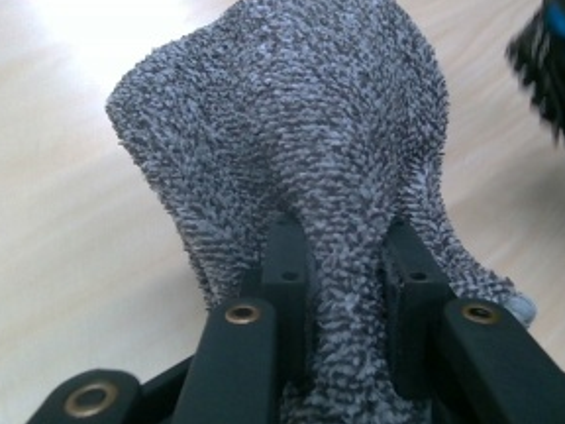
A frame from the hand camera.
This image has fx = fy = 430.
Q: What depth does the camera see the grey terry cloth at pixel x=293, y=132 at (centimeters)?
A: 9.2
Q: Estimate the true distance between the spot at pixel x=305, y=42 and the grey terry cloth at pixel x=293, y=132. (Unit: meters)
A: 0.025
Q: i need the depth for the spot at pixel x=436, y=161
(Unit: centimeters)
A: 11.6
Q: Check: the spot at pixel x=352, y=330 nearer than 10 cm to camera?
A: Yep.
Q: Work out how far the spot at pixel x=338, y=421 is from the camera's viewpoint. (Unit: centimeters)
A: 7.5
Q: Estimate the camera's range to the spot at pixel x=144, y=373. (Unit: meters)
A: 0.169
